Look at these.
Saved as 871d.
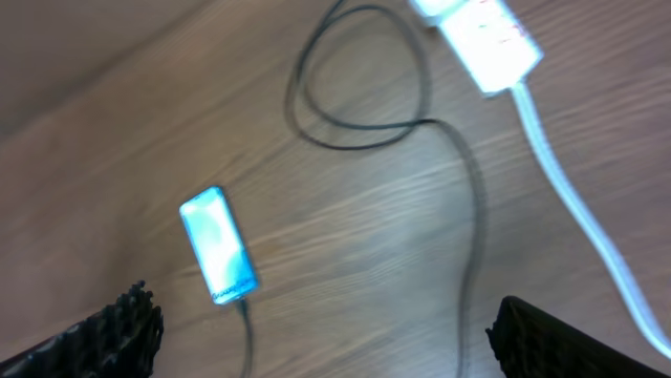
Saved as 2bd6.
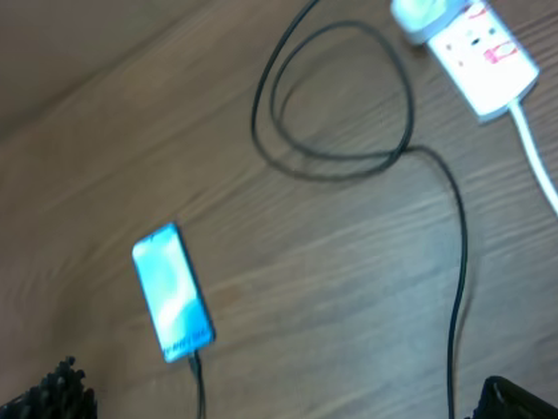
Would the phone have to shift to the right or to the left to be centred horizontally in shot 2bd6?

right

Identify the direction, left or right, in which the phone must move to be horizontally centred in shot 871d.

right

